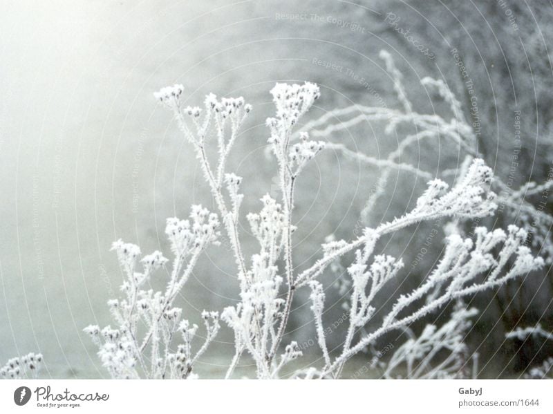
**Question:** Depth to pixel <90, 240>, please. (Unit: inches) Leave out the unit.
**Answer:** 25.0

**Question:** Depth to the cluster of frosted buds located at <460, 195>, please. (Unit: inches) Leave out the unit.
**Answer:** 25.0

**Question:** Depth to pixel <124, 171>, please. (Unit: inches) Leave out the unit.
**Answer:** 25.1

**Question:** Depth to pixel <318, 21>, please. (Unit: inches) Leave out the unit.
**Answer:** 25.3

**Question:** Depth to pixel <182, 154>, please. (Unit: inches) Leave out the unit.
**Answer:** 25.1

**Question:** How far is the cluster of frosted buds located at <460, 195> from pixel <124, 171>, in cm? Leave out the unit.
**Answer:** 26.4

